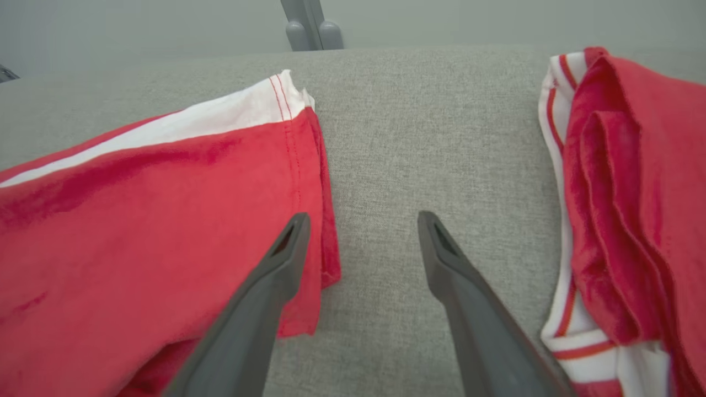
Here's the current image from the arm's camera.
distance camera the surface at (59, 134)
Its depth is about 0.227 meters.
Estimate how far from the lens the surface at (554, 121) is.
It's roughly 0.148 meters from the lens.
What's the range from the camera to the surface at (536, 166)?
Somewhere near 0.145 meters.
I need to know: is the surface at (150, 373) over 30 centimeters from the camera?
No
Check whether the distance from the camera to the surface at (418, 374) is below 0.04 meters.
No
